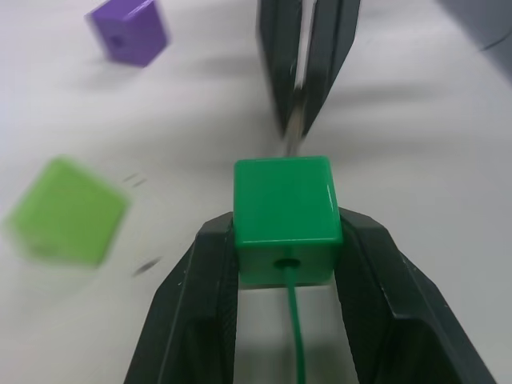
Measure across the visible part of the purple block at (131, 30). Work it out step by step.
Actual size ~ 3.7 cm
Edge pixels: (103, 45), (159, 17)
Apparent size = sqrt((159 - 103)**2 + (45 - 17)**2) = 63 px
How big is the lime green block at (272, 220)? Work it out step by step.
Actual size ~ 2.7 cm
Edge pixels: (233, 222), (339, 219)
Apparent size = sqrt((339 - 233)**2 + (222 - 219)**2) = 106 px
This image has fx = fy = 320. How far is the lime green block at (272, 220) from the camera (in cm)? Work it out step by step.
Distance from the camera = focal length * actual size / apparent size = 320 * 2.7 / 106 = 8.2 cm
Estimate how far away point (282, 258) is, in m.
0.084
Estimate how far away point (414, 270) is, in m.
0.065
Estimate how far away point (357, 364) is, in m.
0.073
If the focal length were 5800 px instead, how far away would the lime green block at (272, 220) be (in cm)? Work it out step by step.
Distance from the camera = focal length * actual size / apparent size = 5800 * 2.7 / 106 = 147.7 cm
